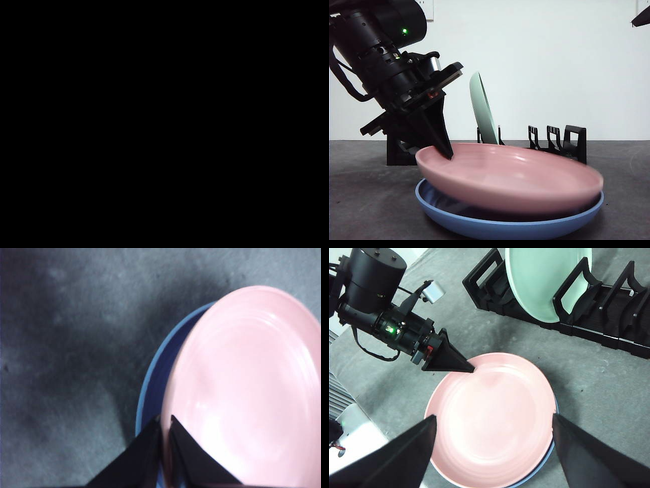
The black rack located at (x=609, y=317) sits 32 cm from the gripper's fingertips.
Your fingertips get to the pale green plate located at (x=550, y=280) if you move the hand 10 cm to the right, 7 cm up and 32 cm forward.
